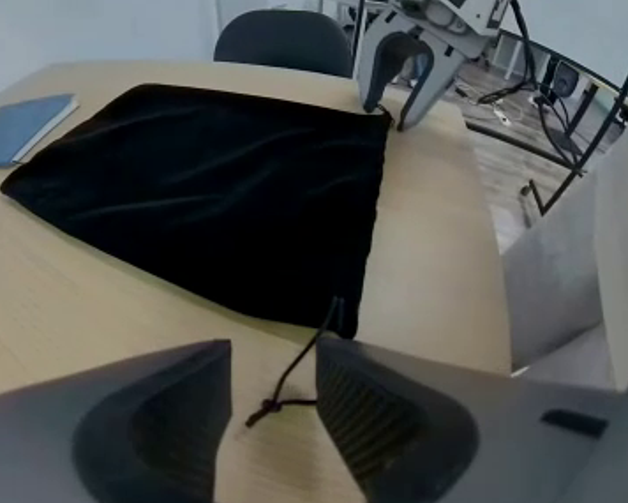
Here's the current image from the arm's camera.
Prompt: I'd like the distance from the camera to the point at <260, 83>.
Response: 31.4 centimetres.

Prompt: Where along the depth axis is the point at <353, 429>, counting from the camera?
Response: 7.5 centimetres.

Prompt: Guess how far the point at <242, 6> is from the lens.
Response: 96.5 centimetres.

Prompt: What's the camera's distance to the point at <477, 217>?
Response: 21.0 centimetres.

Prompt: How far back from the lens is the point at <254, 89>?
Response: 30.4 centimetres.

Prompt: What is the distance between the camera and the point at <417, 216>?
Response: 20.3 centimetres.

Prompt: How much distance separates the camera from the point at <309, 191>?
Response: 19.9 centimetres.

